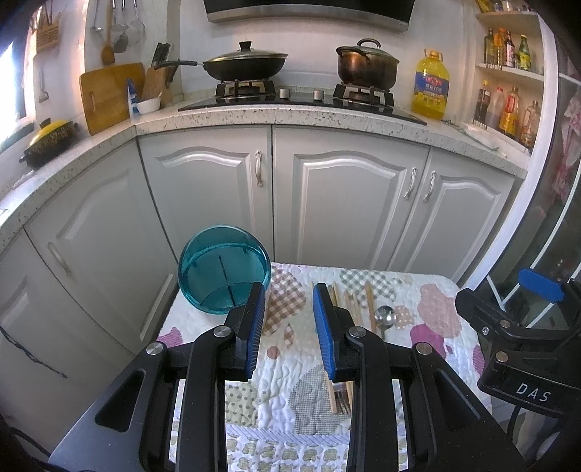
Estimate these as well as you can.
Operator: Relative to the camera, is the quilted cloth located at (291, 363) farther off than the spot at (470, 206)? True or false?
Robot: false
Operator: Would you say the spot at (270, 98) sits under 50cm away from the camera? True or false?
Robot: false
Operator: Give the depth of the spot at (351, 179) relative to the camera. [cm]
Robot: 60.7cm
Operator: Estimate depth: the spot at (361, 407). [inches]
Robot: 1.8in
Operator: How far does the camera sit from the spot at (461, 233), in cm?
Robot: 67.5cm
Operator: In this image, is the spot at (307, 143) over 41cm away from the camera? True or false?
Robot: true
